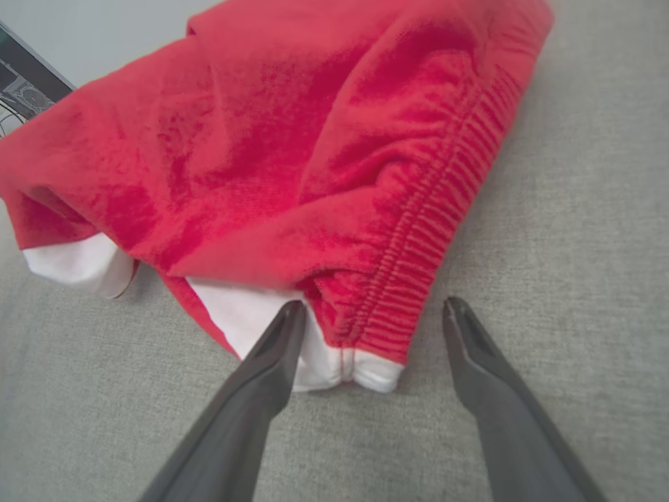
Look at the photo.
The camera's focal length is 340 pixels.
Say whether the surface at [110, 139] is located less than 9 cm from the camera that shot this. no
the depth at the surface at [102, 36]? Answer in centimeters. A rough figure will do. 81 cm, roughly.
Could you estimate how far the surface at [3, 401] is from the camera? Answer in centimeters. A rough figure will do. It's about 22 cm away.
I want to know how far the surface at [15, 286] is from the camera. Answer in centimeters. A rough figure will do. Close to 28 cm.
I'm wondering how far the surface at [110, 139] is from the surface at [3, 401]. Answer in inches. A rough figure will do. Somewhere around 7 in.
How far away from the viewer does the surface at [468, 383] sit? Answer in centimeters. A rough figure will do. Depth: 8 cm.
